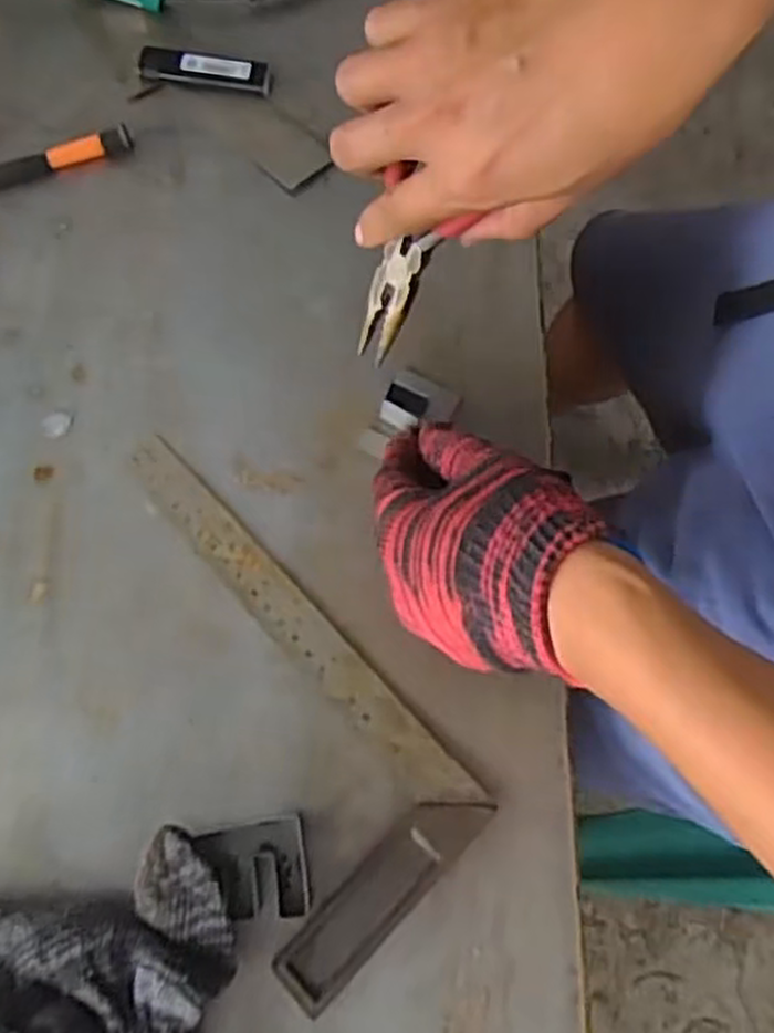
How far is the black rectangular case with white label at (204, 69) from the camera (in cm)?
55.6
